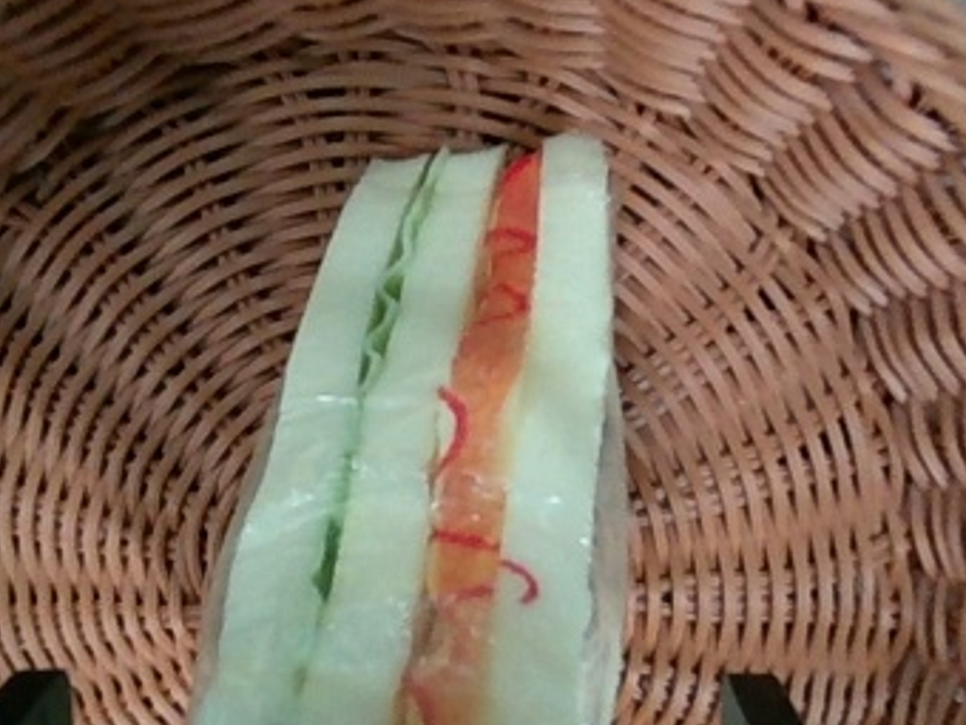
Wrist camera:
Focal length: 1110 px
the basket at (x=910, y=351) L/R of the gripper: right
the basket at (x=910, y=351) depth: 20.6 cm
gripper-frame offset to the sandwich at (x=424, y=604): right by 0.4 cm, up by 2.0 cm and back by 1.6 cm
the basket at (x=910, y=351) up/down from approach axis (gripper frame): up by 4.2 cm
